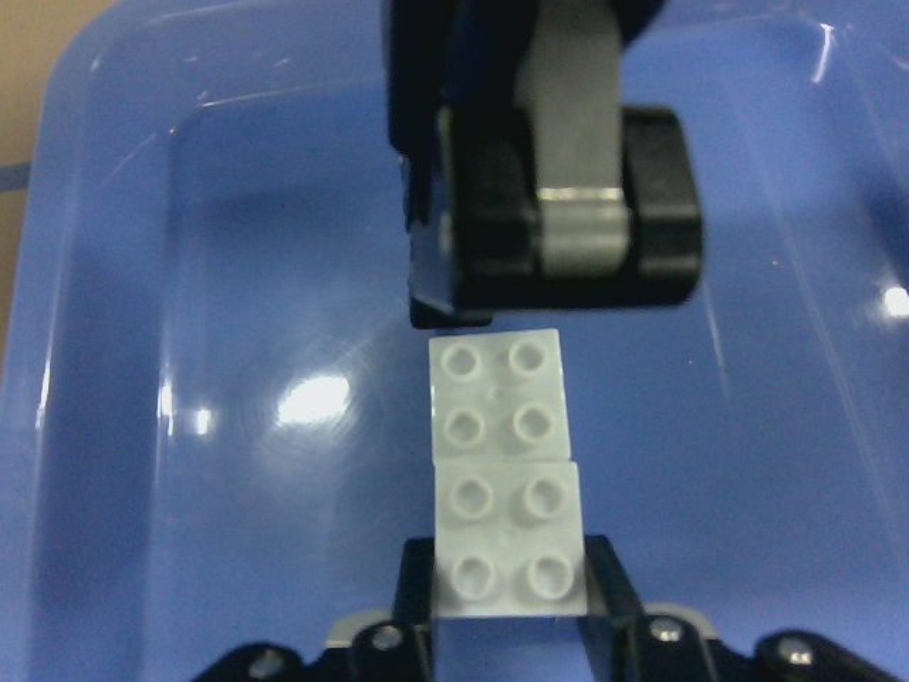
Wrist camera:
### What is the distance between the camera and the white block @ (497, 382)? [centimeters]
15.4 cm

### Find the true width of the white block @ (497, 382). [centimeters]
3.0 cm

